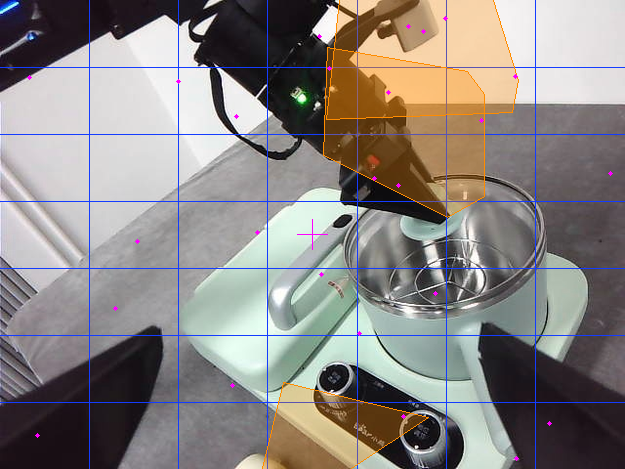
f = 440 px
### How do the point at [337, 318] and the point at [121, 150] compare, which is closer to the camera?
The point at [337, 318].

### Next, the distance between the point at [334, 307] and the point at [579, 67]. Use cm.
54.7 cm.

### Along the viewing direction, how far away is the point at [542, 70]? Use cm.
70.5 cm.

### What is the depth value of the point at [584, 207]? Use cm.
52.8 cm.

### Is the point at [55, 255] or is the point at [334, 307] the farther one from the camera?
The point at [55, 255].

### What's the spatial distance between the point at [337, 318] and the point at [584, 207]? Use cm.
33.2 cm.

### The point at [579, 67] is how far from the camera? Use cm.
66.6 cm.

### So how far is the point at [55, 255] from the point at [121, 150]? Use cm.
36.7 cm.

